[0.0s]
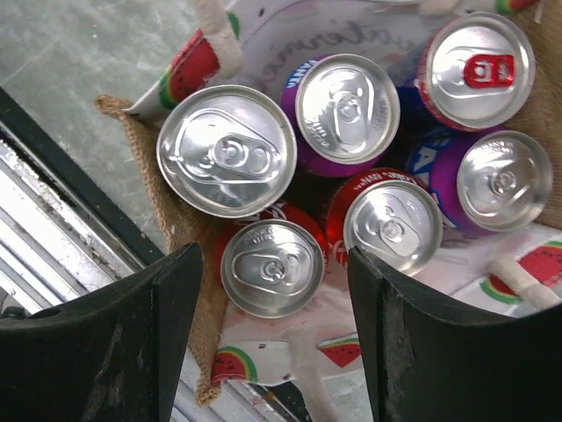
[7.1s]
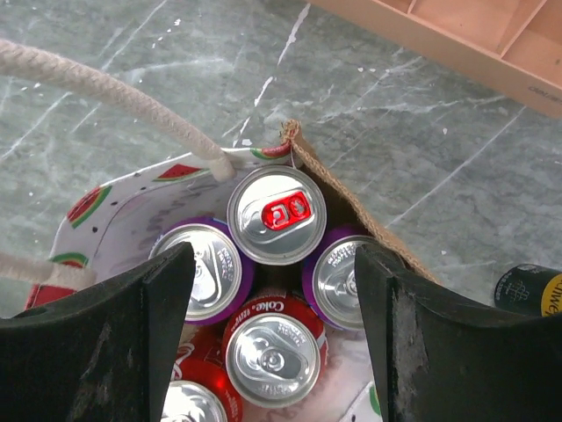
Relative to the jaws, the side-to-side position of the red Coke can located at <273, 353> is 0.5 cm to the left.
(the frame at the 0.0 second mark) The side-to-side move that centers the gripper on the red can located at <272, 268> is 0.5 cm to the left.
